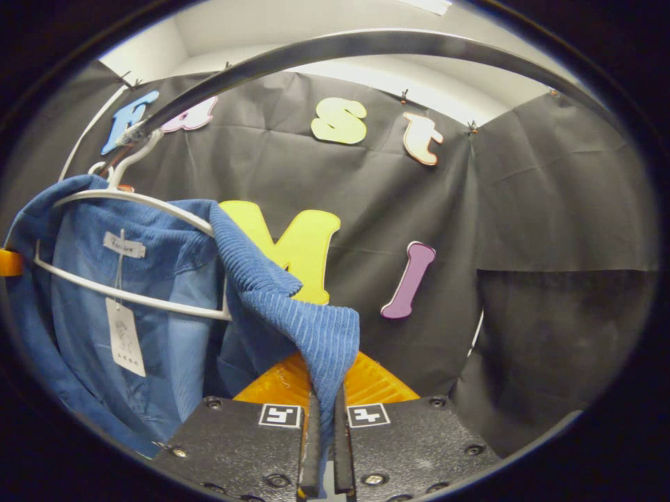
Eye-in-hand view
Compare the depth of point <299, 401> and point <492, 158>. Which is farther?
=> point <492, 158>
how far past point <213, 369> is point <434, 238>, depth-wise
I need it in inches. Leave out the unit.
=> 22.7
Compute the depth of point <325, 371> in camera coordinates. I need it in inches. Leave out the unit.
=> 3.5
